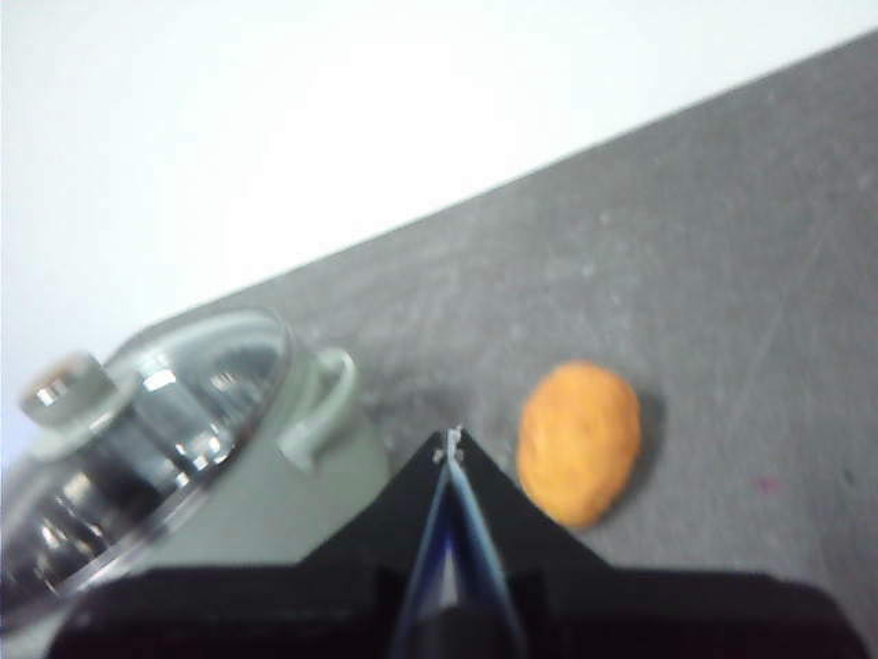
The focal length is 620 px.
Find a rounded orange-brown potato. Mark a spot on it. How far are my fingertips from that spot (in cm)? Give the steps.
Where the fingertips would meet: at (449, 447), depth ≈ 13.4 cm
Rounded orange-brown potato: at (580, 415), depth ≈ 32.6 cm
Ahead = object depth − fingertip depth = 32.6 − 13.4 = 19.2 cm
Right of the fingertips ≈ 6.9 cm
Down from the fingertips ≈ 2.0 cm
Total distance = √(ahead² + right² + down²) = √(19.2² + 6.9² + 2.0²) = 20.5 cm
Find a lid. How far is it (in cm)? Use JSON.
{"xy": [74, 479], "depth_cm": 42.7}
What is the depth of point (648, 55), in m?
0.676
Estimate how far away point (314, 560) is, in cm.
8.0
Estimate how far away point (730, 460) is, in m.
0.329
